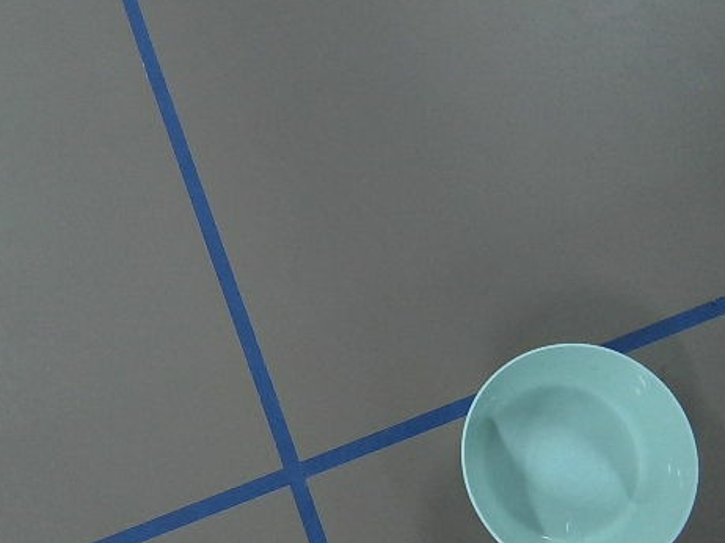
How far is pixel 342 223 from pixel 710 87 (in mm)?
243

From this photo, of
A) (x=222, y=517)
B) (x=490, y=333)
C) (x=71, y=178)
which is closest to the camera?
(x=222, y=517)

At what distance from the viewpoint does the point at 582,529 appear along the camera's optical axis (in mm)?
394

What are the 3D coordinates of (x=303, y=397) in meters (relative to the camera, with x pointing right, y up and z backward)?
(-0.034, -0.073, -0.415)

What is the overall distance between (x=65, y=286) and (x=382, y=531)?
9.29 inches

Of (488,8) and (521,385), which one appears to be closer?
(521,385)

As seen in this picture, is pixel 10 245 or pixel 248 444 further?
pixel 10 245

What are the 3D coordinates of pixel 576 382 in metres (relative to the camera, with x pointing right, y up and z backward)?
(0.118, -0.061, -0.402)

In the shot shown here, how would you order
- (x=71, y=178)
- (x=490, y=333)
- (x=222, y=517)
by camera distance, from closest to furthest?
(x=222, y=517), (x=490, y=333), (x=71, y=178)

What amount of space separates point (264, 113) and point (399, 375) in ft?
0.607

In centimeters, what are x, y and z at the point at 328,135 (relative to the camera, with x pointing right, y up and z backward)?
(-2.1, 8.4, -45.8)

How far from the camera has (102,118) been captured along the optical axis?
46.3 cm

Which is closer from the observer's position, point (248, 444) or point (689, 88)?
point (248, 444)

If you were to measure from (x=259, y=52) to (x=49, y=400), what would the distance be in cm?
25.2

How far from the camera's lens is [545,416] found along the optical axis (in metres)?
0.409

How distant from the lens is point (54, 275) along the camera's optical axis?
436 mm

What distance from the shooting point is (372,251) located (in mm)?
437

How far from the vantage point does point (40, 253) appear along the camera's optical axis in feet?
1.443

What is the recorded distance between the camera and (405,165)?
45.2cm

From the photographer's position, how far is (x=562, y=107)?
18.14 inches

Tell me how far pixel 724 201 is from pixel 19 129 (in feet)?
1.431

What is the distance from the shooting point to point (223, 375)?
41.9 cm

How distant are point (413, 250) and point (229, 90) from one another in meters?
0.157
